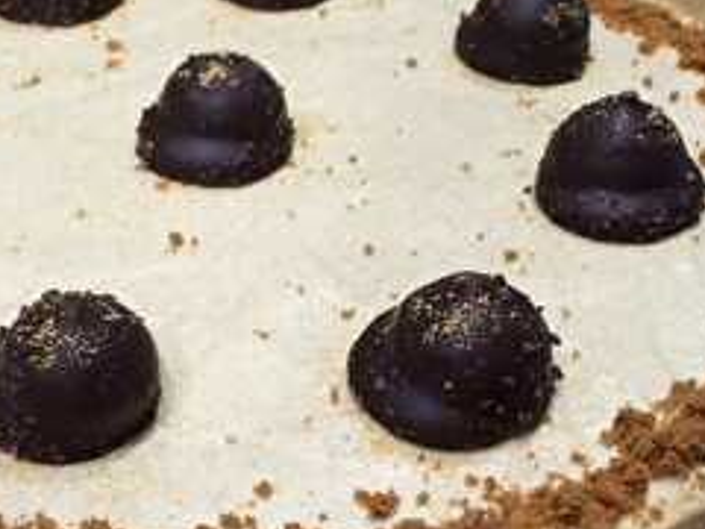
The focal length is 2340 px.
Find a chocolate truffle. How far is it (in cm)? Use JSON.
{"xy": [456, 365], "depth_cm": 38.7}
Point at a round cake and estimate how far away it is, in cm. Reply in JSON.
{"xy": [192, 351], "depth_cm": 41.7}
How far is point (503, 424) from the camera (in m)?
0.395
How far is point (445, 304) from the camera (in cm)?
39.2
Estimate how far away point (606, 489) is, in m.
0.388
